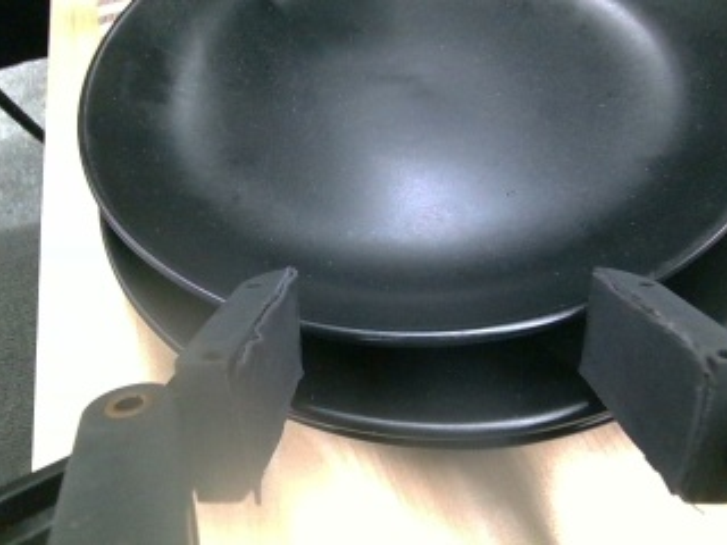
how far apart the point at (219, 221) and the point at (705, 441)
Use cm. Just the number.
14.0
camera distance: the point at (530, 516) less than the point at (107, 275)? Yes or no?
Yes.
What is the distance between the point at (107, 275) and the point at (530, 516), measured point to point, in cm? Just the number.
16.0
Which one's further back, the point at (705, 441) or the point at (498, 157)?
point at (498, 157)
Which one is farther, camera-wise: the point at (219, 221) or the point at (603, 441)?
point at (219, 221)
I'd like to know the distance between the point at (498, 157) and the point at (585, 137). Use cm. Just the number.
3.0
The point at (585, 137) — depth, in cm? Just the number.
16.2
